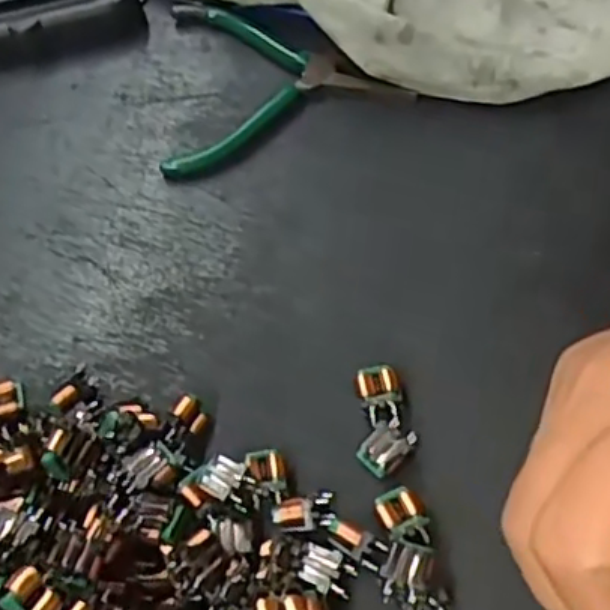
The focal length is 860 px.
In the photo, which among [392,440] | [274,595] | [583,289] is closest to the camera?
[274,595]

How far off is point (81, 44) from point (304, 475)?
0.235 meters

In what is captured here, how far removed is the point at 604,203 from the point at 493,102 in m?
0.064

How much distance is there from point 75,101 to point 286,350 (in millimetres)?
163

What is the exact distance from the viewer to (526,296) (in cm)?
33.3

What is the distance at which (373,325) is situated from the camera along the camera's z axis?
332mm

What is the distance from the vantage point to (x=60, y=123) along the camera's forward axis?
388 millimetres

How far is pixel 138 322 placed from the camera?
340 millimetres

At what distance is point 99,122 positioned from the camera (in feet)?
1.268

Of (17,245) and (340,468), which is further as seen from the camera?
(17,245)

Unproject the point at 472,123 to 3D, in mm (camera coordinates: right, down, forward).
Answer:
(72, -78, 367)

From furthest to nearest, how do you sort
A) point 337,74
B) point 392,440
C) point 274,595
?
point 337,74 → point 392,440 → point 274,595

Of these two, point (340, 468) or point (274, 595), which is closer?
point (274, 595)

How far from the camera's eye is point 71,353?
0.336 meters

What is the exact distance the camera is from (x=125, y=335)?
1.108 ft

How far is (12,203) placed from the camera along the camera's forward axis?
1.211ft

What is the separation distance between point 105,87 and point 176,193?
0.072m

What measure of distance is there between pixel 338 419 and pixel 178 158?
13.6cm

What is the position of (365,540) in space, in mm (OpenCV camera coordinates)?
(20, 76, 282)

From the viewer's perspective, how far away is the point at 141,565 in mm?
277

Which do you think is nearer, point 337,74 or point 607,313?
point 607,313

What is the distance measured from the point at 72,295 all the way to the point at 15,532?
11.7 centimetres

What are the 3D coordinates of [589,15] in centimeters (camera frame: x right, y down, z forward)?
(12.5, -12.7, 37.6)
